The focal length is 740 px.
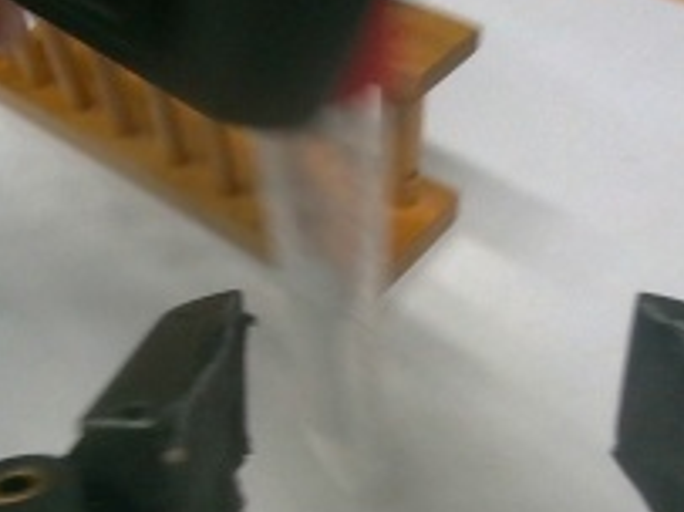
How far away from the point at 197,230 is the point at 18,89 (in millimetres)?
120

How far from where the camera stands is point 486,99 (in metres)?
0.361

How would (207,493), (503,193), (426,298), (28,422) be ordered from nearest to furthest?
(207,493) → (28,422) → (426,298) → (503,193)

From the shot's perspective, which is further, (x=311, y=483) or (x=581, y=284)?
(x=581, y=284)

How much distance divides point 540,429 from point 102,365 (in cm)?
15.1

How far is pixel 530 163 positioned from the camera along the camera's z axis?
0.327 m

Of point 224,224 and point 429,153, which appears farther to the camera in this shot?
point 429,153

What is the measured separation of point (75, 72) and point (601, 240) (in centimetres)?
23.3

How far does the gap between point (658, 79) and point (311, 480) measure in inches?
10.84

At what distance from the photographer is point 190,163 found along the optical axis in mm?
307

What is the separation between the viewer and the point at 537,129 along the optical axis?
344mm

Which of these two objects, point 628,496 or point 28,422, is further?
point 28,422

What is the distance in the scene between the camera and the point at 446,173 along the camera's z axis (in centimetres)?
32.3

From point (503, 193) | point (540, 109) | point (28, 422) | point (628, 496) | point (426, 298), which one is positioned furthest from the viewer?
point (540, 109)

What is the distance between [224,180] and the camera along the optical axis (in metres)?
0.288

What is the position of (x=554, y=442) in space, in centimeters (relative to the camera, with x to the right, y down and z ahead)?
(6.8, 6.0, 23.0)

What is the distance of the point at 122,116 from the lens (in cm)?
31.5

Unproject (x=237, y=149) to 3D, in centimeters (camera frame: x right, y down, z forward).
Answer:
(-4.2, -4.2, 29.9)

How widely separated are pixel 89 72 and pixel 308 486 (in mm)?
211

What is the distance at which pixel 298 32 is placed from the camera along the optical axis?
2.63 inches

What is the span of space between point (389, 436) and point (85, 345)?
113mm

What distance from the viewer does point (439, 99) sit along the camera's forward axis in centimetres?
36.1

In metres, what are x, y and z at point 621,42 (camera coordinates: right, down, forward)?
(0.150, -0.114, 0.395)
